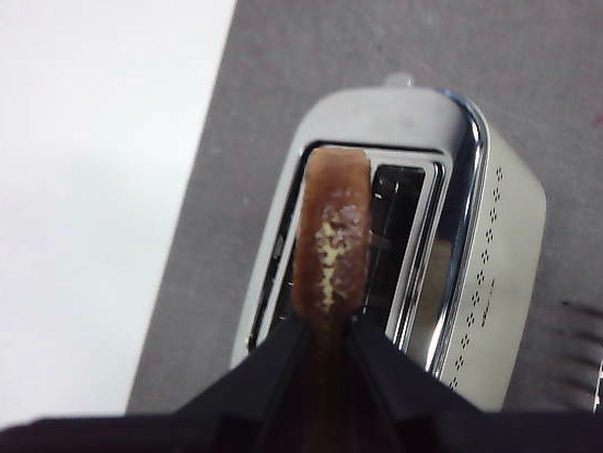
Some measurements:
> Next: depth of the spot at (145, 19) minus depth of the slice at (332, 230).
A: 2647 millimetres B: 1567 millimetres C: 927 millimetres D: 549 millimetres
D
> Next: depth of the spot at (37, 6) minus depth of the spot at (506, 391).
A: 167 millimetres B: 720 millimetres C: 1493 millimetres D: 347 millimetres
A
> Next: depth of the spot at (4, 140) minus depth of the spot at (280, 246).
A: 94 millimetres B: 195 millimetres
B
